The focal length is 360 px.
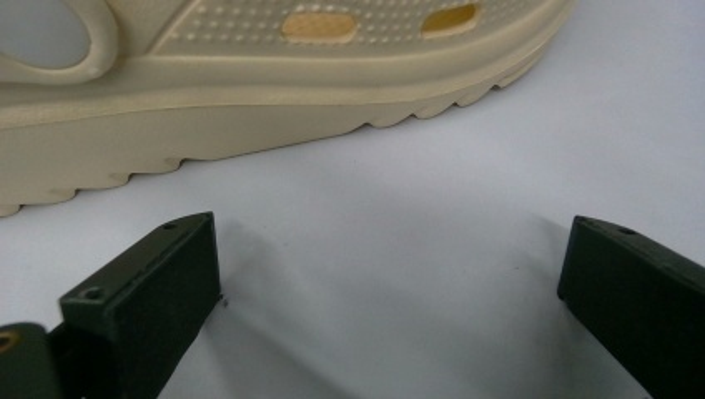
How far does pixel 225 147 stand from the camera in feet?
0.425

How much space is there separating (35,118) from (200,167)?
50 millimetres

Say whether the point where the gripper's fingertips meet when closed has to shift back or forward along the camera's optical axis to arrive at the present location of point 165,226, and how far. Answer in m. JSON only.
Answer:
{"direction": "back", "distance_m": 0.032}

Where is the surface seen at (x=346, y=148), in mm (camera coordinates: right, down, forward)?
(-2, -20, 141)

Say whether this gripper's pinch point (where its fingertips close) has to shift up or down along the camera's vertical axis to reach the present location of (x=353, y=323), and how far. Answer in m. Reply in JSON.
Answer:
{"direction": "down", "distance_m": 0.032}

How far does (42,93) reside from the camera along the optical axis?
9.6 centimetres

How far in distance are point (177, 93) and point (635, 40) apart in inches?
7.89

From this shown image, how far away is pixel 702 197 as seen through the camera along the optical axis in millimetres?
130

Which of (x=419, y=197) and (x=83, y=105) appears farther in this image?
(x=419, y=197)

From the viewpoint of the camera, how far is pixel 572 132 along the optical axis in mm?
145

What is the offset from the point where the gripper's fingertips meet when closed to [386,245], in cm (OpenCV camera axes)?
(0.3, 0.9, 1.0)

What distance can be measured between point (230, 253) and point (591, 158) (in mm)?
139

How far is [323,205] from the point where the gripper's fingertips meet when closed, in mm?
26

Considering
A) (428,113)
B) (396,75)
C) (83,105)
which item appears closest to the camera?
(83,105)

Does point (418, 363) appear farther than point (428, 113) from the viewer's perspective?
No

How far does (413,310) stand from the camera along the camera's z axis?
113 millimetres

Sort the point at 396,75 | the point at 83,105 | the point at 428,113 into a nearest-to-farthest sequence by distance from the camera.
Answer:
the point at 83,105, the point at 396,75, the point at 428,113

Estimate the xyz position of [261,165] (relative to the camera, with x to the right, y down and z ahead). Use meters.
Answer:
(-0.034, -0.013, 0.138)

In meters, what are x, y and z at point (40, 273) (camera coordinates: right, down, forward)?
(-0.098, 0.023, 0.113)

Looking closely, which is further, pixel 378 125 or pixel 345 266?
pixel 378 125

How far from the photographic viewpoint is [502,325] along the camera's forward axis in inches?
4.35

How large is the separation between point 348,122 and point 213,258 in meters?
0.072

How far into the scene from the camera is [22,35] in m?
0.083

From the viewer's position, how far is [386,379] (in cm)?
10.4

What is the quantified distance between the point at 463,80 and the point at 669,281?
93 mm

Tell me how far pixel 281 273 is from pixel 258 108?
0.054m

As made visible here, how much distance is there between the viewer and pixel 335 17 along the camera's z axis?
0.107 meters
